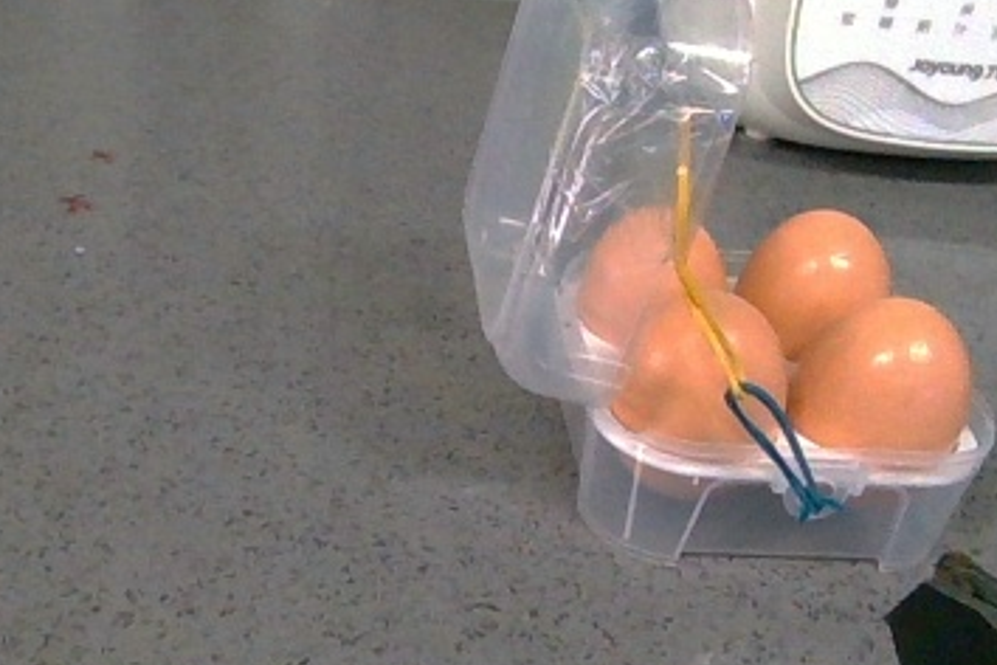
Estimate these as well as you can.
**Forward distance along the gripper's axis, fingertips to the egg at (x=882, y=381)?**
About 5.7 inches along the axis.

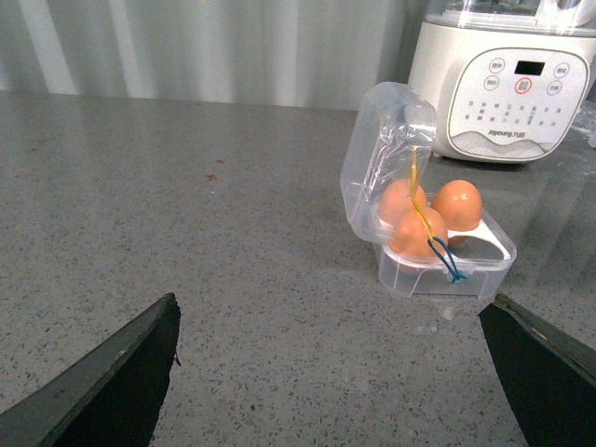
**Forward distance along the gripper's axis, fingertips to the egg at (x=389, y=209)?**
About 5.9 inches along the axis.

